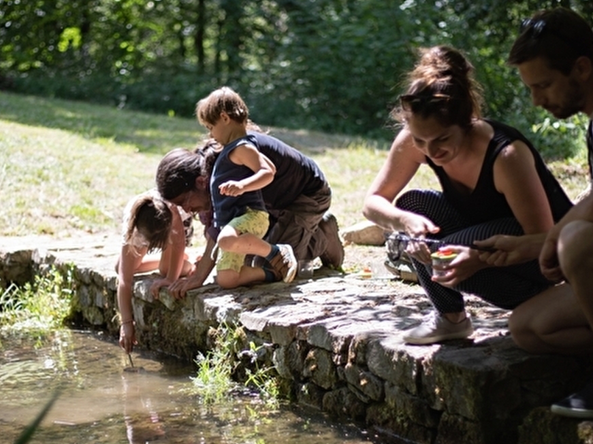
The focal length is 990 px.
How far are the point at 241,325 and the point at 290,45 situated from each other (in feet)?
38.3

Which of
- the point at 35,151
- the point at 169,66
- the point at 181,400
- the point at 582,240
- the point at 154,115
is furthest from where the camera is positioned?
the point at 169,66

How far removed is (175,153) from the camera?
503cm

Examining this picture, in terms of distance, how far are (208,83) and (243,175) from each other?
11606 mm

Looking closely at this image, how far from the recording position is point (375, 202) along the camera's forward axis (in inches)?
144

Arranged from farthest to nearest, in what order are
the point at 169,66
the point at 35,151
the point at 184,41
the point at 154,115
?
the point at 184,41, the point at 169,66, the point at 154,115, the point at 35,151

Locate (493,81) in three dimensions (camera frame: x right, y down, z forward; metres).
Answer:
(2.84, -2.03, 14.54)

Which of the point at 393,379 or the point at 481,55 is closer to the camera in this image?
the point at 393,379

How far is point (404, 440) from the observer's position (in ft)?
12.0

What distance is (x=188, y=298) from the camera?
5.10 m

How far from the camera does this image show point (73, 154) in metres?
9.81

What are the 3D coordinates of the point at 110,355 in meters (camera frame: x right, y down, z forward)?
(-1.01, 0.73, 5.34)

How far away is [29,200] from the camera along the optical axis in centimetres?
819

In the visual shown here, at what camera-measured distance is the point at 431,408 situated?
3522mm

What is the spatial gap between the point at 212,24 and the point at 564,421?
1771 cm

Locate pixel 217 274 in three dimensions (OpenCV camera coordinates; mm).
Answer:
(-406, 269, 5069)

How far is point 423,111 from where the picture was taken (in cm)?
331

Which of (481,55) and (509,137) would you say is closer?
(509,137)

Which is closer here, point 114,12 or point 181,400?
point 181,400

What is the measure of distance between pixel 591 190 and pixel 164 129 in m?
9.81

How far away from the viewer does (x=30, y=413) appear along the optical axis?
4.19 m

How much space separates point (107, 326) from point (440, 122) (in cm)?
323

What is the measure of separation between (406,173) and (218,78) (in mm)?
13384
